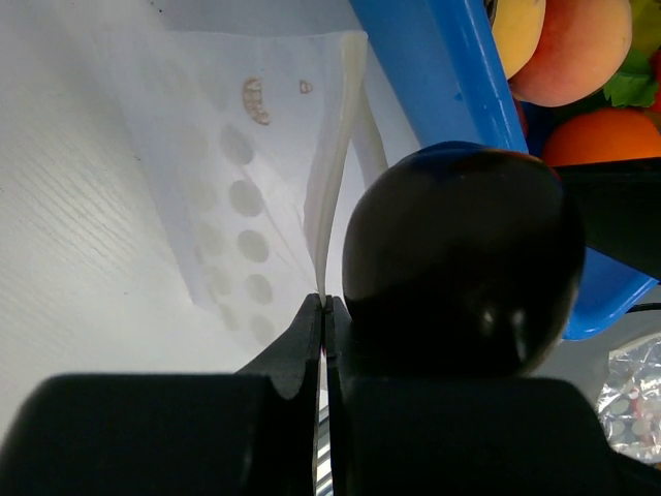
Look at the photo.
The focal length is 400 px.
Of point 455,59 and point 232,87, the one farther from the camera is point 232,87.
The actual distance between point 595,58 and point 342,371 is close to 24.0 cm.
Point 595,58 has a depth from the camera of 22.1 cm.
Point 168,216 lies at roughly 24.4 cm from the camera.
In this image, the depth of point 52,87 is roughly 19.6 cm.
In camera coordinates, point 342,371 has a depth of 8.0 cm.
